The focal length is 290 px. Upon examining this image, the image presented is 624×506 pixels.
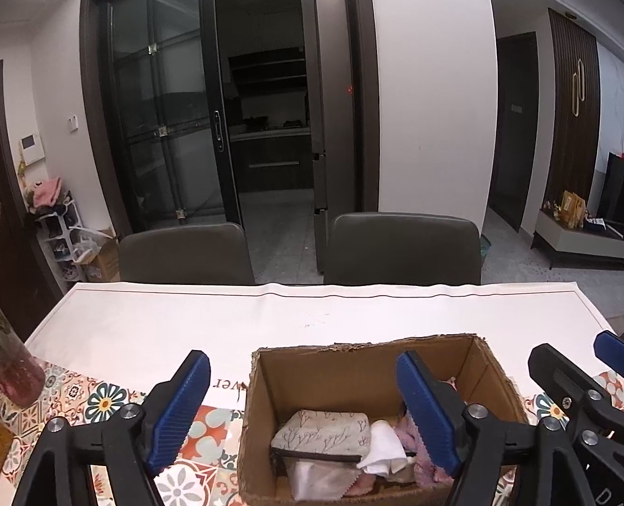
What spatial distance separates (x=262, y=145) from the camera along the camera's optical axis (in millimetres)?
3166

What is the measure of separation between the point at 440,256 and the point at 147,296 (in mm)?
692

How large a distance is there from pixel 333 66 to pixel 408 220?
105.7cm

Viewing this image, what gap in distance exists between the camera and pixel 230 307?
1.815 feet

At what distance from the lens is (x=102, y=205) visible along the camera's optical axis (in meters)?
1.422

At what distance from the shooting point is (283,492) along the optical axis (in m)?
0.238

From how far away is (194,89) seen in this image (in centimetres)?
120.8

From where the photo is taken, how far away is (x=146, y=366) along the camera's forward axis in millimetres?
411

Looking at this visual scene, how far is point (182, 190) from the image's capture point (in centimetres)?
151.7

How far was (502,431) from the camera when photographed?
0.193ft

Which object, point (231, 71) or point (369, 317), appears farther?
point (231, 71)

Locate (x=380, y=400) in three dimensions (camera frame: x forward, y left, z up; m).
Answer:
(0.301, -0.083, -0.174)

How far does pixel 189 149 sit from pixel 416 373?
159.6cm

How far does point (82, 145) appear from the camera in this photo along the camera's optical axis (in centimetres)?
121.8

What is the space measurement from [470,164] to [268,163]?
2508 millimetres

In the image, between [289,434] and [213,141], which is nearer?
[289,434]

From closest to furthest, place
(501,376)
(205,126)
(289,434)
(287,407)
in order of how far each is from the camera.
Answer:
(501,376) → (289,434) → (287,407) → (205,126)

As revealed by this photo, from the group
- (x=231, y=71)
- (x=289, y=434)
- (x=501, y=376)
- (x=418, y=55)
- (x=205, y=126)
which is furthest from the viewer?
(x=231, y=71)

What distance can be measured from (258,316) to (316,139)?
119.8cm

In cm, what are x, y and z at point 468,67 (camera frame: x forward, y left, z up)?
(95.5, -71.1, 86.6)

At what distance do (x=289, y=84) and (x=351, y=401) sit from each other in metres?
3.523

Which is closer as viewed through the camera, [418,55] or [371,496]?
[371,496]

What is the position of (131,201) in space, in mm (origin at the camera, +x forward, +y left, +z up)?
(1540, 1139, 352)
